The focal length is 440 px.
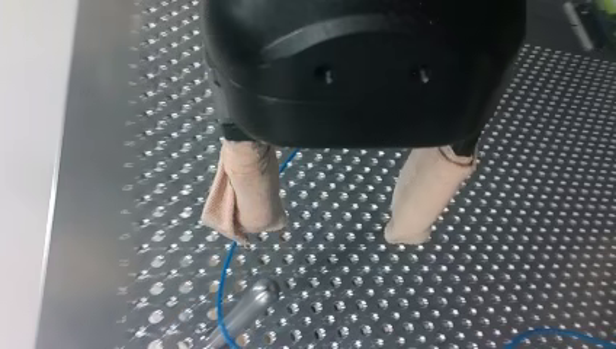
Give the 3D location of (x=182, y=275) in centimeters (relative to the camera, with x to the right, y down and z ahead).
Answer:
(-9.7, 6.5, 32.9)

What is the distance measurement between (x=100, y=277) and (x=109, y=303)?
20 millimetres

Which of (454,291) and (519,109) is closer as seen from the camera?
(454,291)

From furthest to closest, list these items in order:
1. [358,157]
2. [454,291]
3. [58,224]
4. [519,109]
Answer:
[519,109]
[358,157]
[454,291]
[58,224]

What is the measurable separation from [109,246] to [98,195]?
0.042 m

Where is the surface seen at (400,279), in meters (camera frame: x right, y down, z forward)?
(0.077, 0.081, 0.392)

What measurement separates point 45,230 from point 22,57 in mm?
158

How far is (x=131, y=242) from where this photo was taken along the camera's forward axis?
0.327 meters

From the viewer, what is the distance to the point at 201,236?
346 mm

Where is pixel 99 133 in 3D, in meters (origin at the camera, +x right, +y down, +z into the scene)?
(-0.173, -0.045, 0.358)

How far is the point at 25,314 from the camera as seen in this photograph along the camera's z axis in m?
0.287

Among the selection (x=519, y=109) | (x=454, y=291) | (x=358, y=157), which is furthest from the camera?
(x=519, y=109)

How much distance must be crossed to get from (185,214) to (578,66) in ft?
2.001

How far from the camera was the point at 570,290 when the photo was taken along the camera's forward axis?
1.484 feet

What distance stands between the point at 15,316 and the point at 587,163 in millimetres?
610

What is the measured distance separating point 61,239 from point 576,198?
52.7 centimetres

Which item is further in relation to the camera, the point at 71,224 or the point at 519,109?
the point at 519,109

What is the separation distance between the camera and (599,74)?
659mm

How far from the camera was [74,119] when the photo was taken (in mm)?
356

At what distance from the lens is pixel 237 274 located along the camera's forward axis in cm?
34.3

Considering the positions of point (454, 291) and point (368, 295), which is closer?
point (368, 295)

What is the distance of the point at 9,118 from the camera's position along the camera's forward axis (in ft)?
1.118

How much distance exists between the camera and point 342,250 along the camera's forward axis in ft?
1.257
